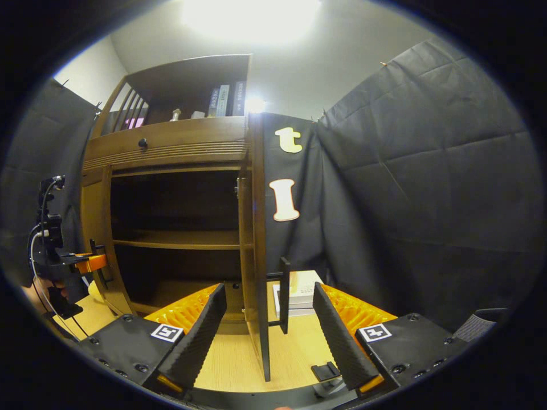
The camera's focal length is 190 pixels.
Prompt: Length of the straight line joining the surface at [284, 143] and the surface at [387, 166]?
A) 2051 millimeters B) 1333 millimeters C) 866 millimeters
Response: C

Prompt: Which is the closer of the two, the surface at [335, 181] or the surface at [387, 166]?
A) the surface at [387, 166] B) the surface at [335, 181]
Response: A

Prompt: How far away does the surface at [347, 224] sit from the point where this was shot?
A) 2027 millimeters B) 1019 millimeters C) 2860 millimeters D) 1437 millimeters
Response: B

Prompt: Camera distance of the surface at [269, 85]?
A) 352 millimeters B) 1298 millimeters C) 675 millimeters
Response: B

Prompt: Of the surface at [205, 160] and the surface at [284, 143], which has the smaller depth?
A) the surface at [205, 160] B) the surface at [284, 143]
Response: A

Prompt: Could you tell me how far apart the surface at [205, 160] and the surface at [335, 181] really are?
A) 933 millimeters B) 536 millimeters C) 2826 millimeters D) 1624 millimeters
Response: A

Prompt: Range to the surface at [325, 260]?
A) 1217 millimeters B) 317 millimeters C) 2386 millimeters D) 621 millimeters
Response: A

Prompt: What is the Euclidean distance between the surface at [269, 85] and the surface at [347, 224]?
A) 1015 millimeters B) 711 millimeters C) 499 millimeters D) 1449 millimeters
Response: D

